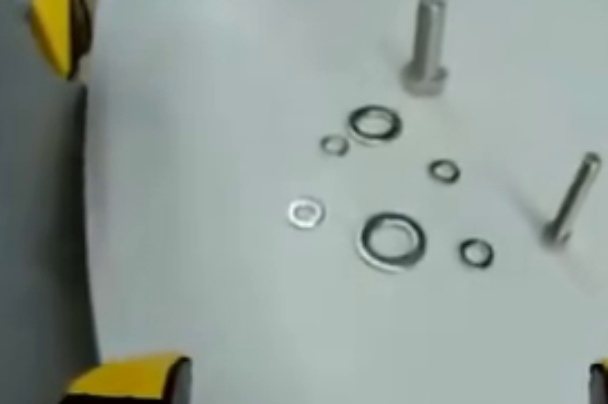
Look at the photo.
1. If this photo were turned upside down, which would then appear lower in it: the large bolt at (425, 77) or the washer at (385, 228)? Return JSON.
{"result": "the large bolt"}
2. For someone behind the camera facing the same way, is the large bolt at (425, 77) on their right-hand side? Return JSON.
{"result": "yes"}
